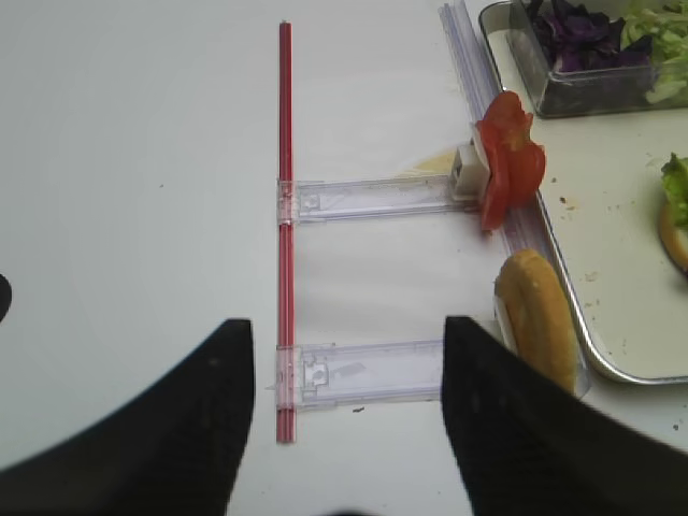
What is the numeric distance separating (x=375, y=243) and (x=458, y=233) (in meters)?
0.061

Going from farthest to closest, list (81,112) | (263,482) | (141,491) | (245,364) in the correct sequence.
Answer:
1. (81,112)
2. (263,482)
3. (245,364)
4. (141,491)

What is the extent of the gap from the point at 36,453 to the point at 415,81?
0.401 metres

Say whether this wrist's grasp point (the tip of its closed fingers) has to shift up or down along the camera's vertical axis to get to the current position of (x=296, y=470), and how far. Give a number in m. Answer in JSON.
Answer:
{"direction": "down", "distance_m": 0.108}

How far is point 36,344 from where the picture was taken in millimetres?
352

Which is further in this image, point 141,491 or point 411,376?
point 411,376

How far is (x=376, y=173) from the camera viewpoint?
421 millimetres

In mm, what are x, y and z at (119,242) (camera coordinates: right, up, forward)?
(-168, -7, 394)

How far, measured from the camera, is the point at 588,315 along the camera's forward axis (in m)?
0.348

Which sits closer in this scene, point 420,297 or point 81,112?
point 420,297

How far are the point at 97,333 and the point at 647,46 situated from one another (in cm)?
49.1

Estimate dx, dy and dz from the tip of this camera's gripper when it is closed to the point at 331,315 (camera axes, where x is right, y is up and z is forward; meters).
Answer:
(-0.010, -0.028, 0.234)

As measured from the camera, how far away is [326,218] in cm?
39.9

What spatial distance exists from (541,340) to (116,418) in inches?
8.73

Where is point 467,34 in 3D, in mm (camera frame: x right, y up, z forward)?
(118, 192, 513)

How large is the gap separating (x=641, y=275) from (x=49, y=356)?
39.9cm

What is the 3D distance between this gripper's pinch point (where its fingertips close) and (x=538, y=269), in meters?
0.174

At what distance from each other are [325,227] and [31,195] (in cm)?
23.6

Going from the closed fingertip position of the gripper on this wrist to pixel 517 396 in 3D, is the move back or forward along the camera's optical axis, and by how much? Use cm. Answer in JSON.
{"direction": "back", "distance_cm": 3.9}

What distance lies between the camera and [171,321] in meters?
0.357

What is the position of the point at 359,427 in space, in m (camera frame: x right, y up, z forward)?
(0.008, -0.116, 0.316)

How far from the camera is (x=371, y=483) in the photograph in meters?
0.299

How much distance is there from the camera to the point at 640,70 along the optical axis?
41.4cm

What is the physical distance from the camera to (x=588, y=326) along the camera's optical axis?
343 millimetres

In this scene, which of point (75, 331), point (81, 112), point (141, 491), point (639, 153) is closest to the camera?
point (141, 491)

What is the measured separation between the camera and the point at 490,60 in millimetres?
463

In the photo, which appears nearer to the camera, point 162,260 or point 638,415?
point 638,415
